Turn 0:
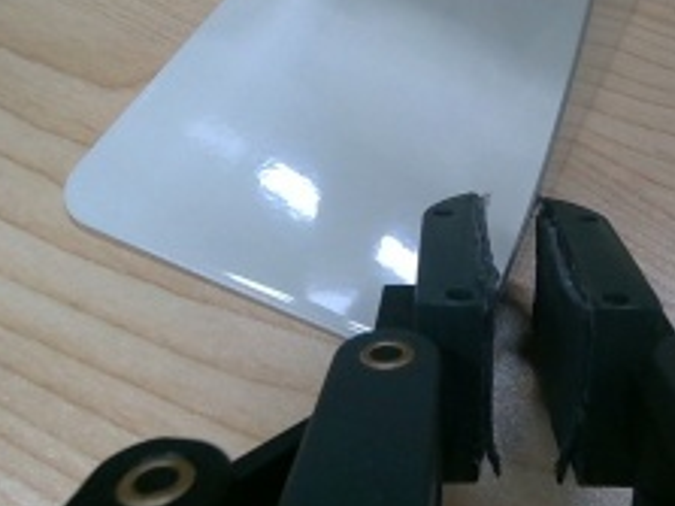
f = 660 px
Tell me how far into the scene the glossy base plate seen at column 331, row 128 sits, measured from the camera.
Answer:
13.5 centimetres
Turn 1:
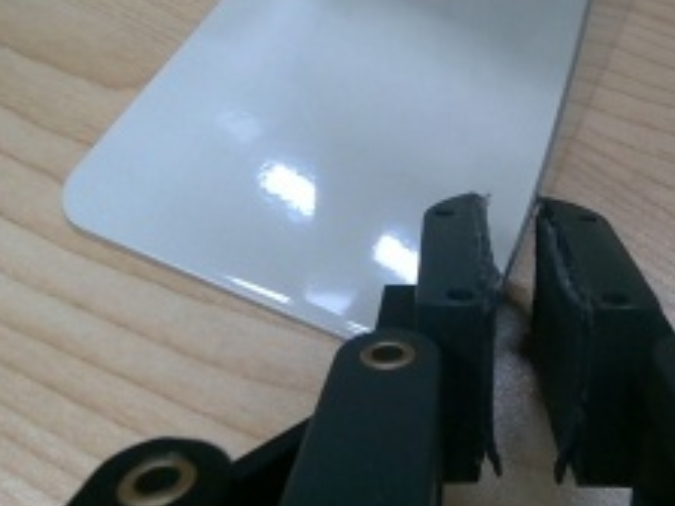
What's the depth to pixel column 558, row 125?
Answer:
12.8 centimetres
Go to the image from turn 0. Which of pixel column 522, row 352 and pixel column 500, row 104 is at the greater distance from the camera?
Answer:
pixel column 500, row 104
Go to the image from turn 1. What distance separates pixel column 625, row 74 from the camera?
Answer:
13.2 centimetres
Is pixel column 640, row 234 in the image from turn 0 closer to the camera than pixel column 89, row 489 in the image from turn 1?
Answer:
no
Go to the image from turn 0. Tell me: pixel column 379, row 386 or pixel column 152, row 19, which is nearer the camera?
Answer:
pixel column 379, row 386
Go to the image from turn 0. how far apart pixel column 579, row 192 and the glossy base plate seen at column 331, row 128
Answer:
5.1 centimetres
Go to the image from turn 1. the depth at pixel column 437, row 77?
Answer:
13.8 centimetres
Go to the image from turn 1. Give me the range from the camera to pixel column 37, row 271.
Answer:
12.9 centimetres
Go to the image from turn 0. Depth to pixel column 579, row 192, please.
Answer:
12.0 centimetres
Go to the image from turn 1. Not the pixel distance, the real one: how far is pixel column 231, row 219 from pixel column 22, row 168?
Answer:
4.6 centimetres
